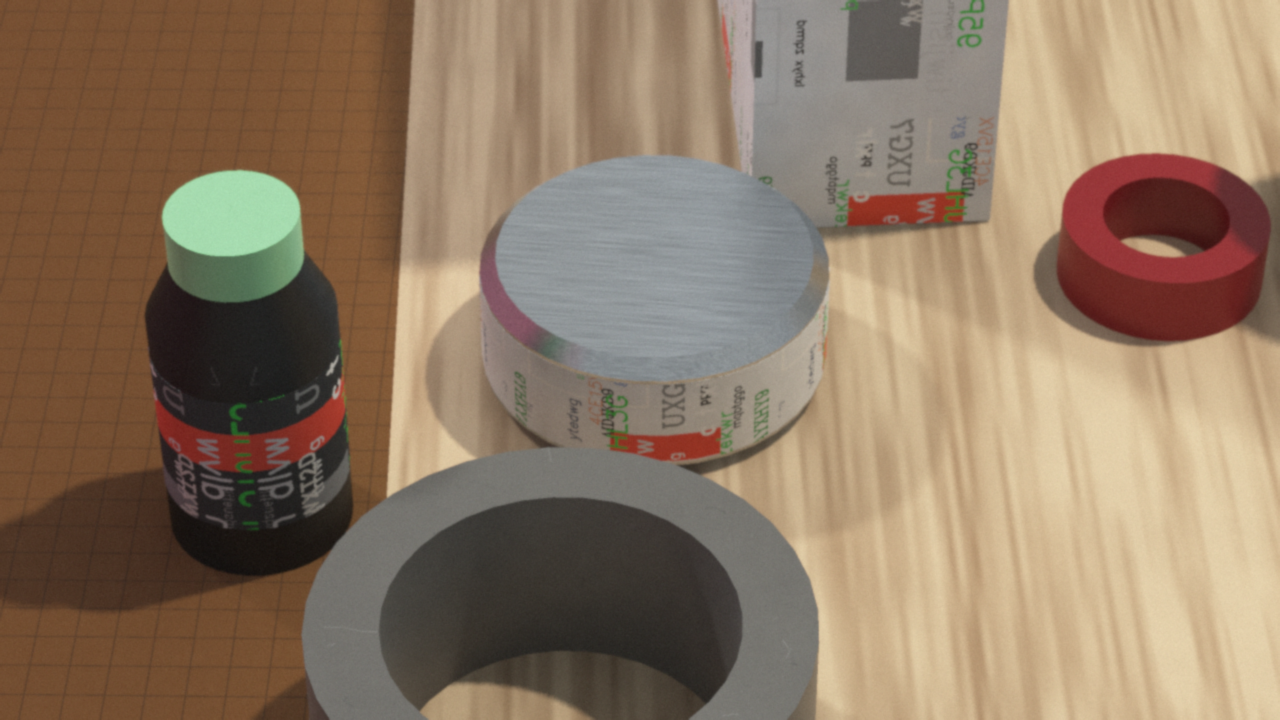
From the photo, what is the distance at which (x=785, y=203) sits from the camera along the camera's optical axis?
831 mm

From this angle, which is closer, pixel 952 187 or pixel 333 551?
pixel 333 551

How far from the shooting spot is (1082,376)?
2.742 ft

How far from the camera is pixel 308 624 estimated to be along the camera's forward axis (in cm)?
70.5

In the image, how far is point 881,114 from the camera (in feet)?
2.81

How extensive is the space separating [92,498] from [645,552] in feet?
0.48

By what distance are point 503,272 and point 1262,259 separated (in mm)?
192

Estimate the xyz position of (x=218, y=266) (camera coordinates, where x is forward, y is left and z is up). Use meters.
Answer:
(0.731, 0.091, 0.020)

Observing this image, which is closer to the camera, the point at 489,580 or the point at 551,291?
the point at 489,580

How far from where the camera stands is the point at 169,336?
0.75m

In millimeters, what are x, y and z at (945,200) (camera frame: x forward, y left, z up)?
(875, -79, 41)

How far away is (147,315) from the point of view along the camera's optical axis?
75.5 centimetres

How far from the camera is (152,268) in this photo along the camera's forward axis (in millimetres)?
868

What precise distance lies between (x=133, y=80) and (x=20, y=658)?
8.62 inches

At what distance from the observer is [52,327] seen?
2.790ft

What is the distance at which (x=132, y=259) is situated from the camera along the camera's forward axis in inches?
34.28

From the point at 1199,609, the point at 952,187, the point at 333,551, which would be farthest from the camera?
the point at 952,187

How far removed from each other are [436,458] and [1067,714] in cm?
16.6

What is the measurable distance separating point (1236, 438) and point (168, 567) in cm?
25.8

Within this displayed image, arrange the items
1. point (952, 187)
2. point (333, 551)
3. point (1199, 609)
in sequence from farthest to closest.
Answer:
point (952, 187)
point (1199, 609)
point (333, 551)

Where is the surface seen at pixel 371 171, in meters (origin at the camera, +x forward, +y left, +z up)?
(0.898, 0.071, 0.050)

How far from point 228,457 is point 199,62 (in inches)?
8.13
